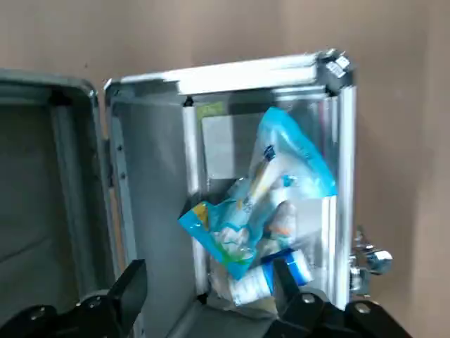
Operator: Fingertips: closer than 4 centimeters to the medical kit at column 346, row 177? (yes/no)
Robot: no
